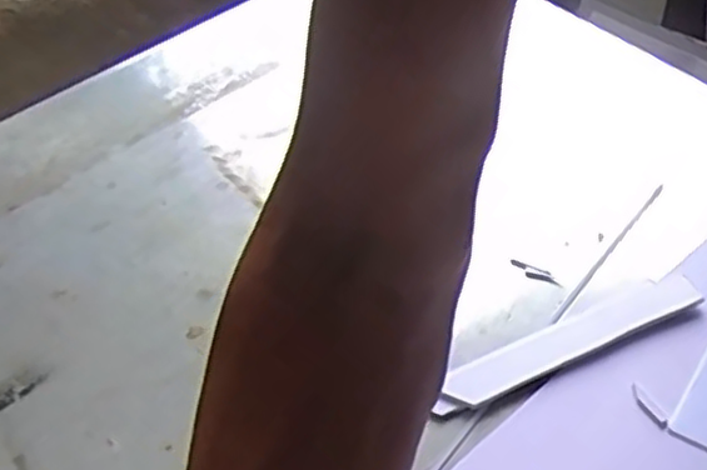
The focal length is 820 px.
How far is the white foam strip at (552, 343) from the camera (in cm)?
51.8
